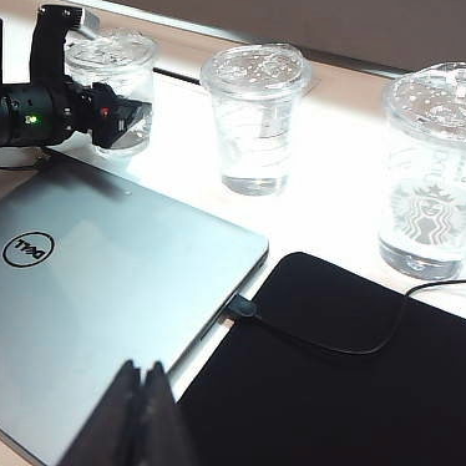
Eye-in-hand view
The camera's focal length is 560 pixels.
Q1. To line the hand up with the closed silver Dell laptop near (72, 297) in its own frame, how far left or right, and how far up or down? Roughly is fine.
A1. left 4 in; down 9 in

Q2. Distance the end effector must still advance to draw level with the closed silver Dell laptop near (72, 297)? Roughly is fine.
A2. approximately 9 in

